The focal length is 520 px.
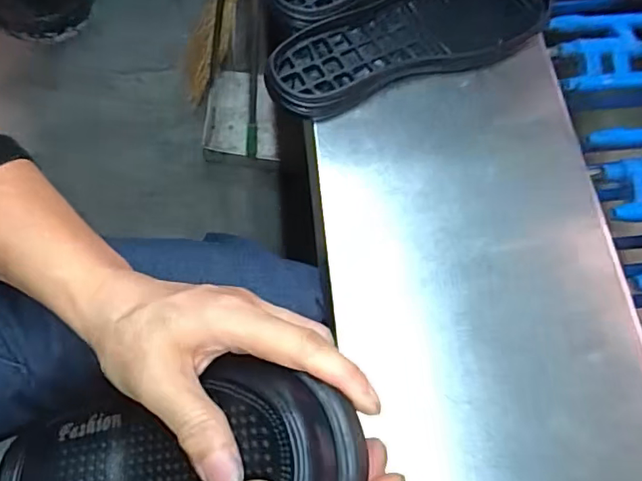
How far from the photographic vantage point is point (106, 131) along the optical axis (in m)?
1.334

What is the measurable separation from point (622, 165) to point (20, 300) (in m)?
0.532

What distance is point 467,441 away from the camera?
399 mm

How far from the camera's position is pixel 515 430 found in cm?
40.3

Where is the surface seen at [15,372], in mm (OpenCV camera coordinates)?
(-213, 92, 346)

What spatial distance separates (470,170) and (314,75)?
0.540ft

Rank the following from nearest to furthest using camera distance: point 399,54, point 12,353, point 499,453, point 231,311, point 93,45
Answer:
point 231,311 < point 12,353 < point 499,453 < point 399,54 < point 93,45

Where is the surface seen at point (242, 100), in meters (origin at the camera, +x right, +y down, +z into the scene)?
(-0.212, -0.377, 1.362)

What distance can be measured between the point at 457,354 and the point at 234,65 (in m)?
1.130

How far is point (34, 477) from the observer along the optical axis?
0.265m

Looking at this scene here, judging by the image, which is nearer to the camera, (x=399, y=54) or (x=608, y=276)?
(x=608, y=276)

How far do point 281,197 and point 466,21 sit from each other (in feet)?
2.515

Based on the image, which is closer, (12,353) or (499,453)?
(12,353)

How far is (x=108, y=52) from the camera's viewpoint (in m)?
1.395

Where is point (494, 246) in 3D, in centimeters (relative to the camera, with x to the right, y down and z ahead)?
(14.0, 0.3, 45.1)

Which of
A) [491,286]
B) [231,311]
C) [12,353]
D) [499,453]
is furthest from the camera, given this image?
[491,286]

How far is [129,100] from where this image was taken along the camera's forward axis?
1348 millimetres

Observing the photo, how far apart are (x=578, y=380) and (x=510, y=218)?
13.1 centimetres

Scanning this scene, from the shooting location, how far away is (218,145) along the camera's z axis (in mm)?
1302

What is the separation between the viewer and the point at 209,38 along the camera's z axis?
1341 mm

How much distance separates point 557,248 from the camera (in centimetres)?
45.7

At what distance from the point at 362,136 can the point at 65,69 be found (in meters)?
1.227

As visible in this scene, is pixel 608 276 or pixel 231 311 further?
pixel 608 276
